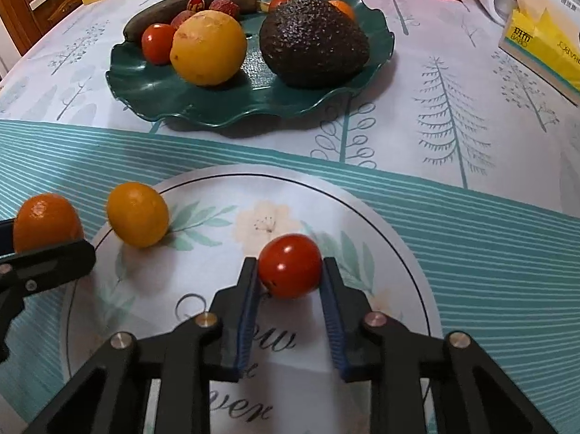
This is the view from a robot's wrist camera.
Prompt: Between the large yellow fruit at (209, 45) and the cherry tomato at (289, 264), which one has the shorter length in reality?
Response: cherry tomato

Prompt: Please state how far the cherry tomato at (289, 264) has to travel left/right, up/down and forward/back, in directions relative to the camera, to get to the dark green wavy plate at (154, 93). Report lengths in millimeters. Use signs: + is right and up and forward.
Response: [-98, +100, +77]

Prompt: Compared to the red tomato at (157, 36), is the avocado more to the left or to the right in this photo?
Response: right

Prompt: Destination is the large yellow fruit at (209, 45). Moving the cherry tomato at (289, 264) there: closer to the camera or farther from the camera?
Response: farther

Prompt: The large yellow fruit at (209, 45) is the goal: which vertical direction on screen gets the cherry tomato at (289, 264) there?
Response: up

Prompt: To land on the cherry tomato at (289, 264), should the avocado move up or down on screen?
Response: down

